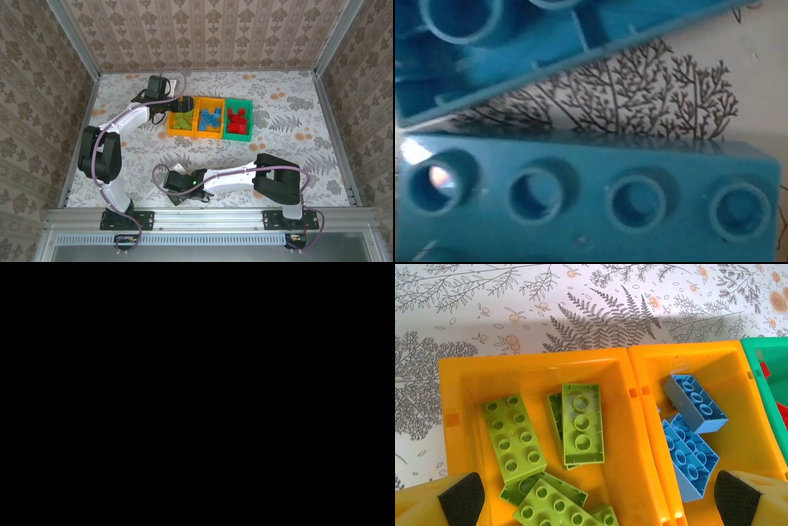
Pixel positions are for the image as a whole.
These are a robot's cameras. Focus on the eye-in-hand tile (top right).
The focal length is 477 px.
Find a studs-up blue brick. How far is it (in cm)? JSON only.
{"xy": [587, 235], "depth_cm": 8.0}
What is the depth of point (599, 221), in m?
0.079
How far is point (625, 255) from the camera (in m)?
0.079
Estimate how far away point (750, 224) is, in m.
0.076
